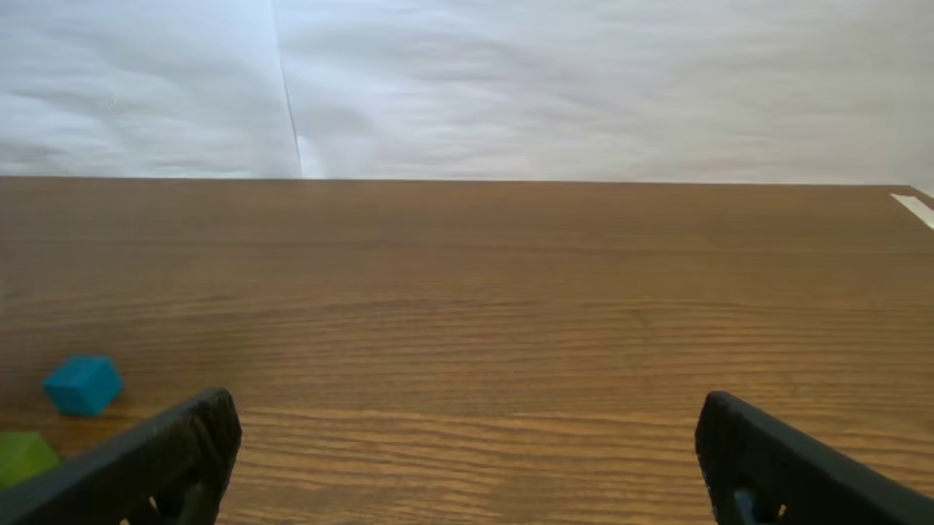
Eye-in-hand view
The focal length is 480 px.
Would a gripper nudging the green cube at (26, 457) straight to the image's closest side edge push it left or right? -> Left.
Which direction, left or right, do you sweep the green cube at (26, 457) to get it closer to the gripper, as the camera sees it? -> Right.
